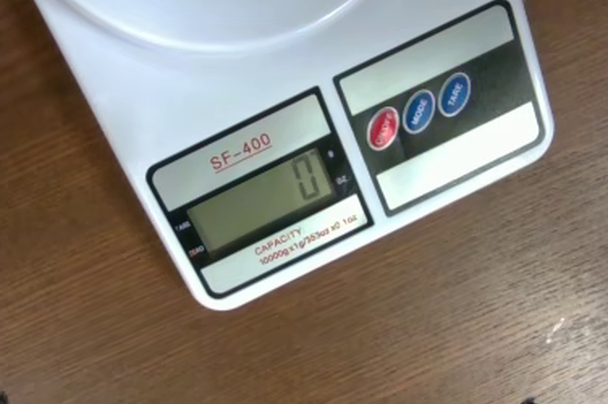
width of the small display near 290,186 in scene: 2 cm.
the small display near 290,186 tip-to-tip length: 5 cm.
